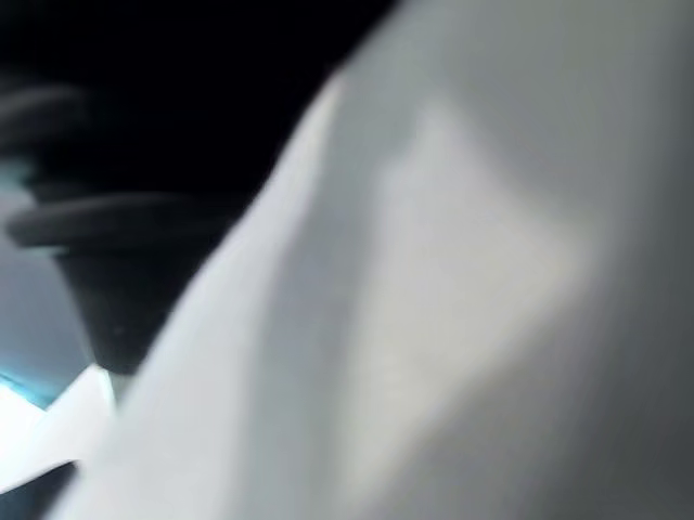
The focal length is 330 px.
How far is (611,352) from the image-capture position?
0.051 metres

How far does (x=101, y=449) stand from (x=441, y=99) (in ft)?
0.266

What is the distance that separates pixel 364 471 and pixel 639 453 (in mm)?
40

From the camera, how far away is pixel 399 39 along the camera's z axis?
6.2 cm

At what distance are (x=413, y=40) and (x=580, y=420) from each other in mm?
70

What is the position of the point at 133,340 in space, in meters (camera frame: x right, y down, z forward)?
(-0.036, 0.012, 0.058)

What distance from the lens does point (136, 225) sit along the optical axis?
4.5 centimetres

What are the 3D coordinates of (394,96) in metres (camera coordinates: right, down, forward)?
(0.011, -0.033, 0.062)

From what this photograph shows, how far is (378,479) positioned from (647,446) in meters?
0.040

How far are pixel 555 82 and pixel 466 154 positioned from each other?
19 millimetres

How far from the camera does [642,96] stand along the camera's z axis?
2.14 inches

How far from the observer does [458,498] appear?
47 mm

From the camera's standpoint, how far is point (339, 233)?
62 mm

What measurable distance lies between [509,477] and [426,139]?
57mm

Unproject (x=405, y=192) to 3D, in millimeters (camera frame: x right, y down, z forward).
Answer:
(13, -15, 62)

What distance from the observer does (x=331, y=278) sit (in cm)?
6.1

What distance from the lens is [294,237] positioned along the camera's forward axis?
0.169 feet

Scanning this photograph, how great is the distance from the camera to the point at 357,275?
6.0 cm
